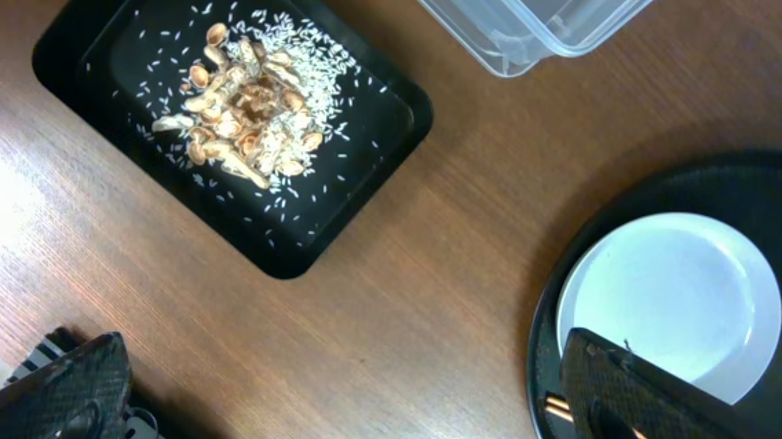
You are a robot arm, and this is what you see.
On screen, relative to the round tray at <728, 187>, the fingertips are lower.
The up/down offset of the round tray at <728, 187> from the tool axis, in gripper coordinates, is 8.6 cm down.
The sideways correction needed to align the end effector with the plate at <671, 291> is 27.9 cm to the right.
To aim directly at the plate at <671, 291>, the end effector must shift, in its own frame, down.
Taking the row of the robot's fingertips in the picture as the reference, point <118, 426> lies below it.
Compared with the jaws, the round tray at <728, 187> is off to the right.
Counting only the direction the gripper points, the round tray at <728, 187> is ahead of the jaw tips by 27.3 cm.
